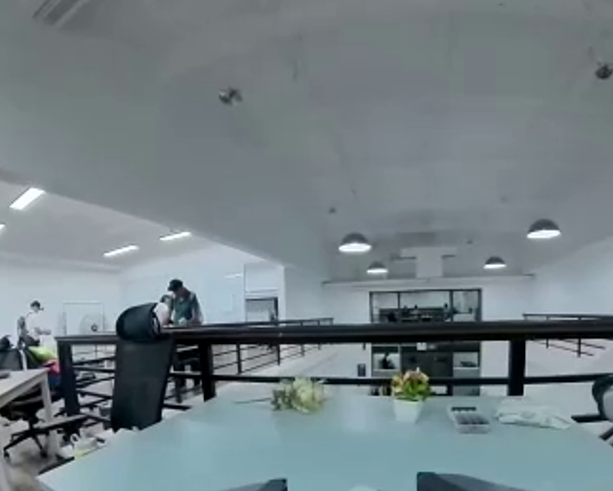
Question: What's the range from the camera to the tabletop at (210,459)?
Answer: 493 mm

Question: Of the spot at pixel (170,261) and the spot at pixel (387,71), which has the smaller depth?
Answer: the spot at pixel (387,71)

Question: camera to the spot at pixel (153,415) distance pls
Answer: 1026 mm

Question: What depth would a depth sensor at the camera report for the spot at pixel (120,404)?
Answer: 1153 mm

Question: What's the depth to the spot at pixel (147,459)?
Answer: 484 mm

